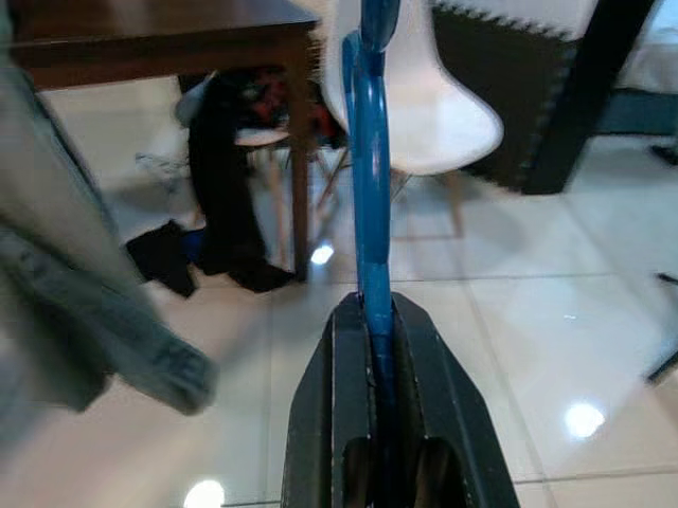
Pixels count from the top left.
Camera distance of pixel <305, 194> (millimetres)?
That's 1060mm.
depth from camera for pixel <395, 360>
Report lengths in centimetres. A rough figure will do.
Roughly 8cm from the viewpoint.
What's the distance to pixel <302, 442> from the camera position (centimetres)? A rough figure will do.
Around 7cm.
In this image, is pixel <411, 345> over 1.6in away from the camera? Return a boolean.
true
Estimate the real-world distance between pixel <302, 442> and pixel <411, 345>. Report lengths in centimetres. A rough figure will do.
Just about 3cm.
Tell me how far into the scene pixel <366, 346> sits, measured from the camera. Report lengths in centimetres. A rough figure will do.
Maybe 8cm.
